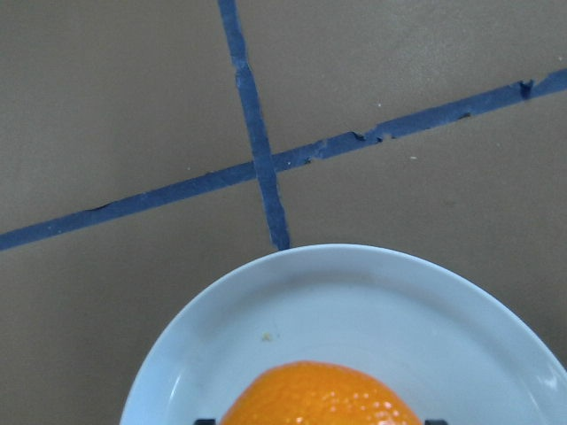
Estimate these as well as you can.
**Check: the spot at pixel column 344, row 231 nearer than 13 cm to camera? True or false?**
false

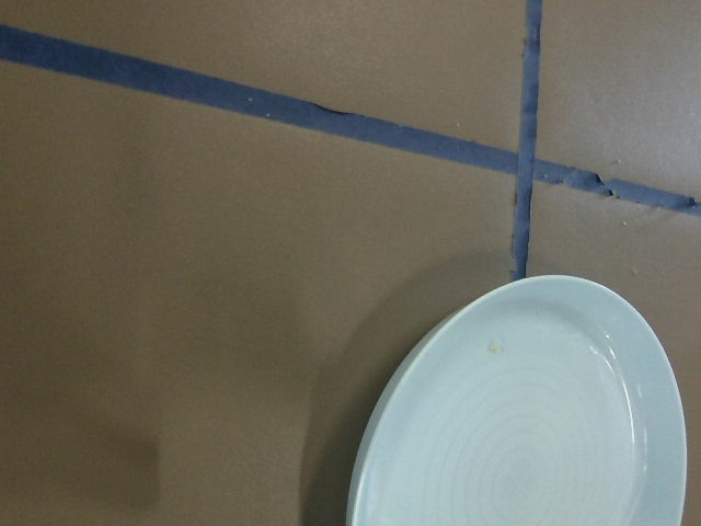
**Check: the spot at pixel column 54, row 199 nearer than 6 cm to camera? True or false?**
false

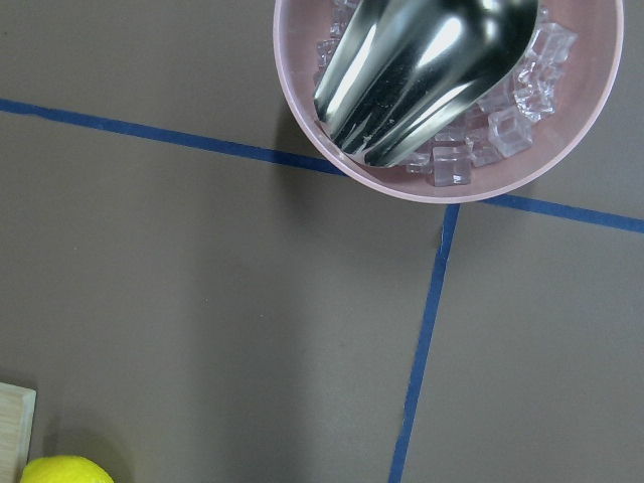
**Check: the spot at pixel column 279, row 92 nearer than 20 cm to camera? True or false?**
false

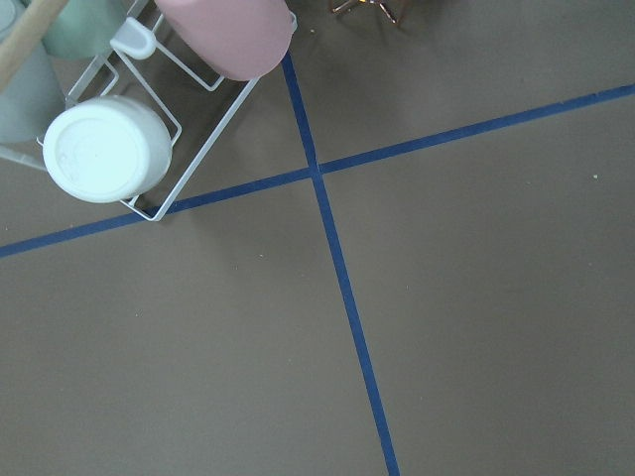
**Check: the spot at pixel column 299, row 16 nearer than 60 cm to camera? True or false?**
true

